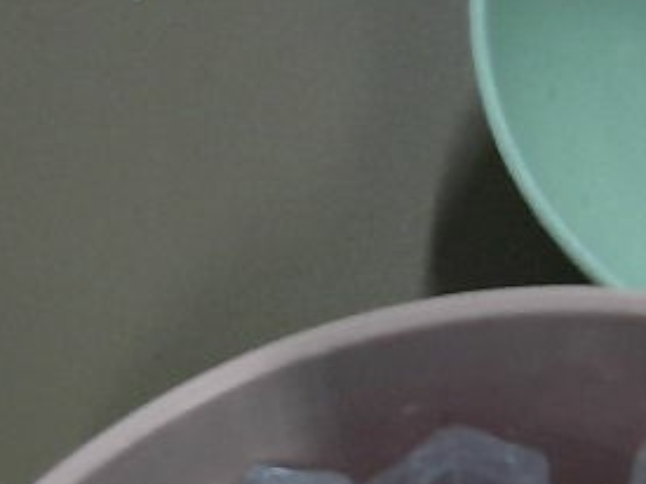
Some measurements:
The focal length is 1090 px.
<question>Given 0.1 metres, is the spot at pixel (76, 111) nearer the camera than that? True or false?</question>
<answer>False</answer>
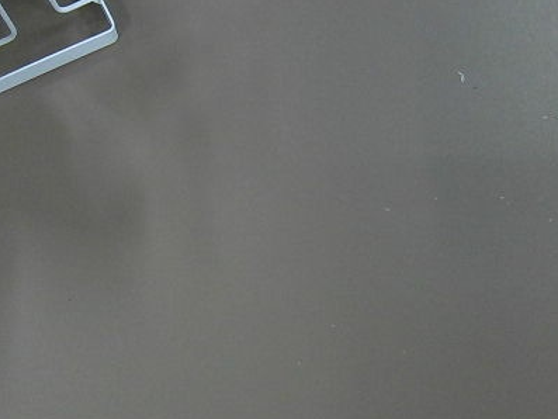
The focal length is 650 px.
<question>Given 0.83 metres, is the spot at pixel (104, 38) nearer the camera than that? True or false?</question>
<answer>True</answer>
